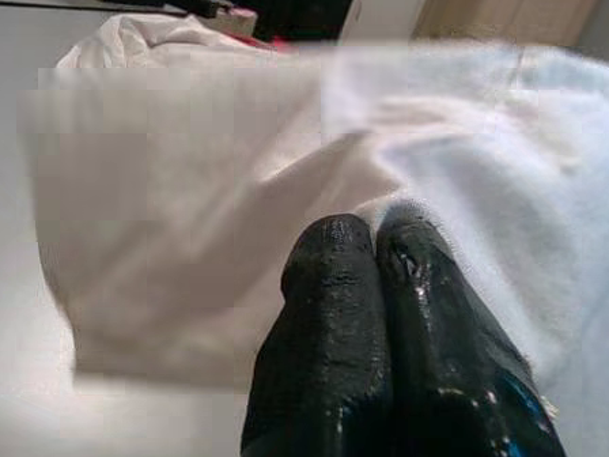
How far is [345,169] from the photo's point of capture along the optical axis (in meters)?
0.121

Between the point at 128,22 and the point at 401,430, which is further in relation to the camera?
the point at 128,22

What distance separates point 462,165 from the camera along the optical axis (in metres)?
0.122

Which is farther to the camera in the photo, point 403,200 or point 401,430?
point 403,200

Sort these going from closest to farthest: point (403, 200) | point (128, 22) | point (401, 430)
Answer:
point (401, 430), point (403, 200), point (128, 22)

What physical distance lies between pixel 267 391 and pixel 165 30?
792 millimetres

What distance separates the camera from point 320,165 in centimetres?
12.6

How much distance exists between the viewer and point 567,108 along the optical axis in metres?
0.158

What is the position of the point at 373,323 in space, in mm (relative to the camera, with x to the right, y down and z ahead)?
(8, 11, 66)

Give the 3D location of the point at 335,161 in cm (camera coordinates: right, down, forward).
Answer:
(0.7, -1.5, 12.5)

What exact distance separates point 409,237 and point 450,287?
1.3 cm

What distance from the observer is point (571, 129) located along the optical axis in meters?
0.152

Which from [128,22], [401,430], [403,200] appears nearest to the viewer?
[401,430]

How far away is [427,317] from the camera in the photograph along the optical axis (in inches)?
2.57

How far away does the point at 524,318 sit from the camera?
11.9 cm

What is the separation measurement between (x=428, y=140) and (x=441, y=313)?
2.65 inches

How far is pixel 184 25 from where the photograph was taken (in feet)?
2.560

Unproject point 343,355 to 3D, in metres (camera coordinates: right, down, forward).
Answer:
(0.004, 0.014, 0.061)

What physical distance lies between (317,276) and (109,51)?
726 millimetres

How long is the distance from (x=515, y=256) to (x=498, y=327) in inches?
2.38

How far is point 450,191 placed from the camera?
0.118 metres

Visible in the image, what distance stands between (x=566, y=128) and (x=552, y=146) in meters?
0.011
